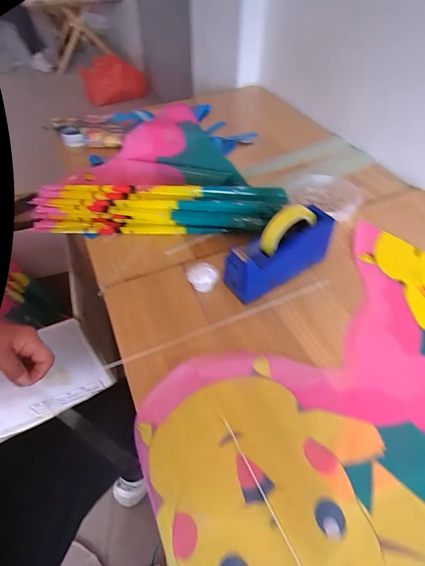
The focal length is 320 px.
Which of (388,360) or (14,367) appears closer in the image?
(14,367)

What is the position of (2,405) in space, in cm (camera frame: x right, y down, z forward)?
(-53.2, 31.2, 80.9)

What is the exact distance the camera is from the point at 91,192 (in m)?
0.70

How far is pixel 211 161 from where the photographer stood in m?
0.83

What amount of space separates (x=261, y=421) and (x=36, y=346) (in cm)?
31.2

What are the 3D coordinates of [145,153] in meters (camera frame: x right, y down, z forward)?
(-0.184, -0.352, 0.870)

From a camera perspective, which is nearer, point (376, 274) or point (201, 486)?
point (201, 486)

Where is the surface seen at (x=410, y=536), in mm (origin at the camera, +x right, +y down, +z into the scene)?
(219, 281, 353)

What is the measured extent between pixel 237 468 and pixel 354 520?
5.48 inches

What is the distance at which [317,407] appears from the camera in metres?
0.45

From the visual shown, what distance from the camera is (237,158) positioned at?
98.2 centimetres

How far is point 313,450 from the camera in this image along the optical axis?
408 mm

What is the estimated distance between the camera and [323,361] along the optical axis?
489mm

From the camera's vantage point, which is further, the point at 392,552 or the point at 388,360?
the point at 388,360

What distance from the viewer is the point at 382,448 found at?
0.41 m

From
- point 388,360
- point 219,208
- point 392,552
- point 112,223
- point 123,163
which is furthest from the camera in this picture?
point 123,163

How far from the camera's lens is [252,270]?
0.51 metres

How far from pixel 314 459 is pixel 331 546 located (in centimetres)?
8.5

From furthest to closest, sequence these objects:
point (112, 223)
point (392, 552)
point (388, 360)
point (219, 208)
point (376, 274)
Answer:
point (112, 223) > point (219, 208) > point (376, 274) > point (388, 360) > point (392, 552)

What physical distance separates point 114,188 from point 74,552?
83.6 cm

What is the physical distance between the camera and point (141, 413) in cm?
43.6

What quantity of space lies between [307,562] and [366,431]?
16.6 centimetres

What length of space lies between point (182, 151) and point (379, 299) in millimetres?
604
